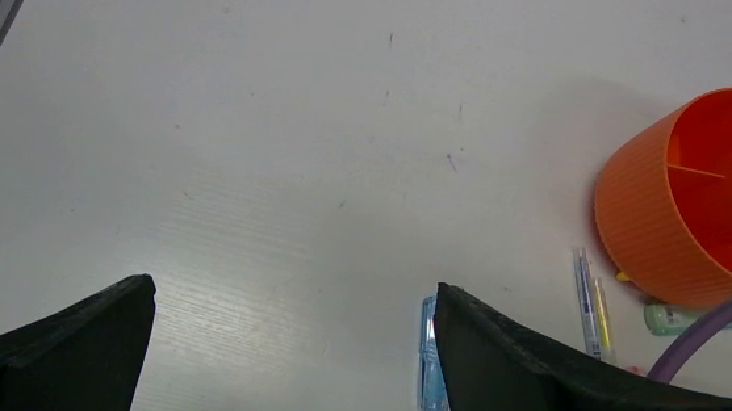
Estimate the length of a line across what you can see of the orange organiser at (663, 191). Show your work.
Actual size: about 13.2 cm
Opposite edges: (663, 118), (663, 300)
Size in the image = 300 - 118 = 182 px
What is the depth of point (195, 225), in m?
0.378
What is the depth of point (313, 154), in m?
0.405
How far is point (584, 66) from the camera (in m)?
0.463
